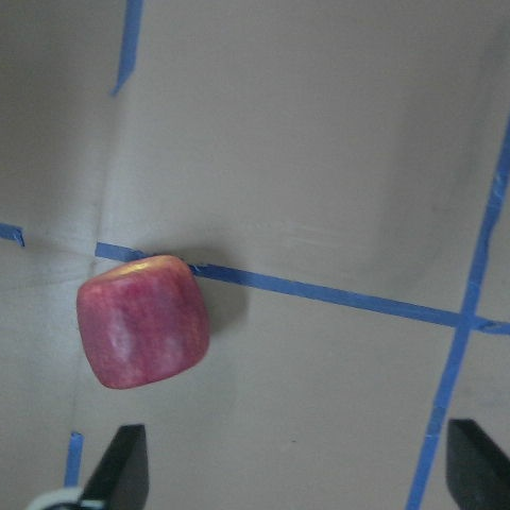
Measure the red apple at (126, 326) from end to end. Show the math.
Actual size ~ 7.3 cm
Opposite edges: (82, 339), (202, 304)
Size in pixels = sqrt((202 - 82)**2 + (339 - 304)**2) = 125 px
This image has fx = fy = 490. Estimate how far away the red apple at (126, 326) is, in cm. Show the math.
Distance from the camera = focal length * actual size / size in pixels = 490 * 7.3 / 125 = 28.6 cm
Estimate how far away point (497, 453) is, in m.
0.122
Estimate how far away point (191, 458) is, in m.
0.354
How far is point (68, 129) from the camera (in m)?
0.316
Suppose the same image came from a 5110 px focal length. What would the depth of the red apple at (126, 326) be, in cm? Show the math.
Distance from the camera = focal length * actual size / size in pixels = 5110 * 7.3 / 125 = 298.4 cm
